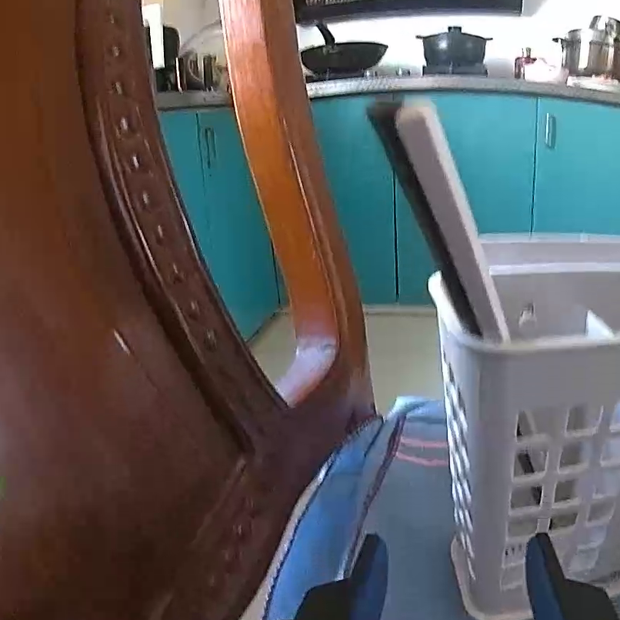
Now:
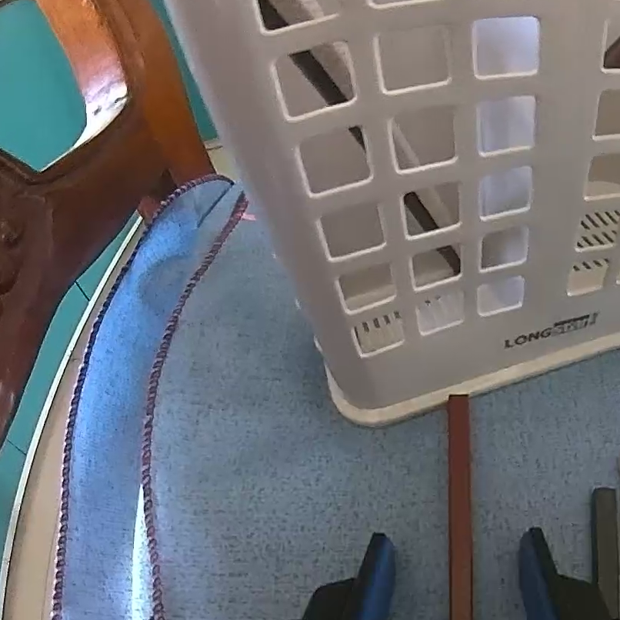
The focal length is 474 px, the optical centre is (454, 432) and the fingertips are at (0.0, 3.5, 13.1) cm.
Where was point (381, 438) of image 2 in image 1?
out of view
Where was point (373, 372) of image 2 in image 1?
[503, 598]
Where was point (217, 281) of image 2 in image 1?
[383, 505]
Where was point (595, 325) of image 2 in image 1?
out of view
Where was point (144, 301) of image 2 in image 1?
[329, 508]
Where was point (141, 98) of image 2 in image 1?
[344, 351]
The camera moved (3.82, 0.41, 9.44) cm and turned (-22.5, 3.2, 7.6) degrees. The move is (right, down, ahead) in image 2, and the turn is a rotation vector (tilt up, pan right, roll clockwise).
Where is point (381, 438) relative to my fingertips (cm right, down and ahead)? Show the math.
Match in image 1: out of view, so can't triangulate
Estimated depth ≈ 14.3 cm
Right of the camera = (x - centre x) × depth / focal length = (381 - 454) × 14.3 / 474 = -2.2 cm
Down from the camera = (y - centre y) × depth / focal length = (438 - 432) × 14.3 / 474 = 0.2 cm
From the fingertips = (right, down, depth) - fingertips = (-2.2, 0.2, 14.3) - (0.0, 3.5, 13.1) = (-2.2, -3.3, 1.2) cm
Between the fingers? no
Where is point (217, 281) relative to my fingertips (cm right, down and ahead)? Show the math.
Match in image 1: (383, 505)
Lens distortion: too large to triangulate
Estimated depth ≈ 16.6 cm
Right of the camera ≈ -9.5 cm
Down from the camera ≈ -6.1 cm
From the fingertips = (right, down, depth) - fingertips = (-9.5, -6.1, 16.6) - (0.0, 3.5, 13.1) = (-9.5, -9.6, 3.5) cm
Between the fingers? no
